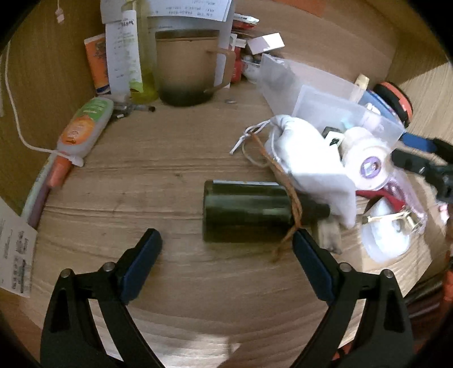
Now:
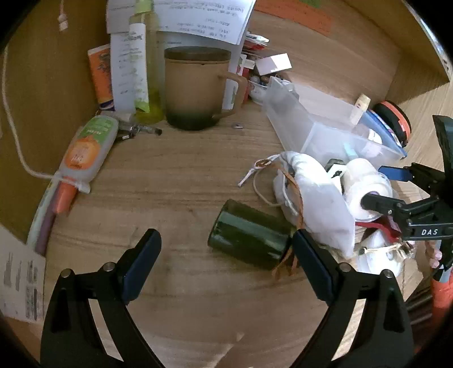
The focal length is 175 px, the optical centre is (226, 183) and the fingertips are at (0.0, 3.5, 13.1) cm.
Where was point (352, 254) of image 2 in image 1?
[355, 224]
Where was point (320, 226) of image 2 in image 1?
[315, 186]
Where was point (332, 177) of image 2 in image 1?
[329, 145]
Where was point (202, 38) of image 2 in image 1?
[190, 19]
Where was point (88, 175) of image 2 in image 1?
[82, 150]
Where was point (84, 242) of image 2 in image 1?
[73, 212]
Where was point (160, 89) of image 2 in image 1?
[153, 71]
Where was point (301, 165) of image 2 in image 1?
[290, 124]
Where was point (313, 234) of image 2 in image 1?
[307, 195]
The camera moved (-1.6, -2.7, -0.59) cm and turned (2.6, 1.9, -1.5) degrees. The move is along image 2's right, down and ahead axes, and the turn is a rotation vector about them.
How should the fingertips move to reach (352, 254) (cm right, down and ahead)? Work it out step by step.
Same point in image 1: (355, 224)
Lens distortion: too large to triangulate
Estimated depth ≈ 13.1 cm
Right of the camera ≈ 12.7 cm
Down from the camera ≈ 7.2 cm
Offset = (right, down, depth) − fingertips = (12.7, 7.2, 13.1) − (0.0, 3.5, 13.1) = (12.7, 3.7, 0.0) cm
If I closed now, would that point be between the fingertips? no
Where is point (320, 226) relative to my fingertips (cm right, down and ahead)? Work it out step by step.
Same point in image 1: (315, 186)
Lens distortion: too large to triangulate
Estimated depth ≈ 12.6 cm
Right of the camera ≈ 7.8 cm
Down from the camera ≈ 3.6 cm
Offset = (right, down, depth) − fingertips = (7.8, 3.6, 12.6) − (0.0, 3.5, 13.1) = (7.8, 0.1, -0.5) cm
If I closed now, would that point be between the fingertips? no
